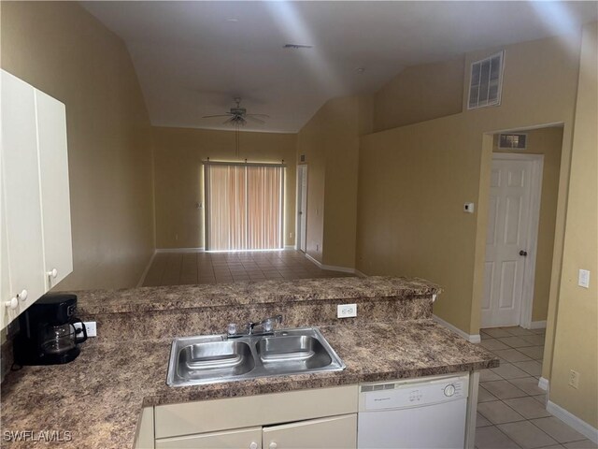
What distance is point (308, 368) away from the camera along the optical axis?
1876mm

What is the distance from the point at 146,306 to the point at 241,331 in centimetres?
48

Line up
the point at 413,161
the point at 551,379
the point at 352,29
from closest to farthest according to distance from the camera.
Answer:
the point at 551,379 < the point at 352,29 < the point at 413,161

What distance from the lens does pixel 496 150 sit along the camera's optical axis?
4094mm

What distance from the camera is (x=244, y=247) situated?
903cm

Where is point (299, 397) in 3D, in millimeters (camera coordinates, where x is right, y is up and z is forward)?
(2, -695, 1538)

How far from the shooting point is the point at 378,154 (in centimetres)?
578

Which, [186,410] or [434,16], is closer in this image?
[186,410]

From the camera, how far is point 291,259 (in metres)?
8.17

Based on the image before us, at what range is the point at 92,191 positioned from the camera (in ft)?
10.1

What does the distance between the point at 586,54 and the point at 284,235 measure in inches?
283

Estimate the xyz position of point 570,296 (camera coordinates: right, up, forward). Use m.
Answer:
(1.92, -0.50, 2.69)

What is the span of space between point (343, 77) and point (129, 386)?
521 centimetres

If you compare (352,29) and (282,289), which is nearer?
(282,289)

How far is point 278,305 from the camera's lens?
2.01 m

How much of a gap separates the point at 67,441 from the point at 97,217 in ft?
7.78

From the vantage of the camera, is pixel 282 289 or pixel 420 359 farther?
pixel 282 289

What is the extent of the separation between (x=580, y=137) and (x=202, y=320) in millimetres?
2732

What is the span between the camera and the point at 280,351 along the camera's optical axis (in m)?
1.98

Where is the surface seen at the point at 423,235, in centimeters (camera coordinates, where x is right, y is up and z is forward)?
(153, -13, 466)

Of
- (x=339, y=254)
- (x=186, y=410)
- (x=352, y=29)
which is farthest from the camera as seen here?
(x=339, y=254)

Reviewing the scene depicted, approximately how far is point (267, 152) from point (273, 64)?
3785mm

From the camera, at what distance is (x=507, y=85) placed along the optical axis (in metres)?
3.41
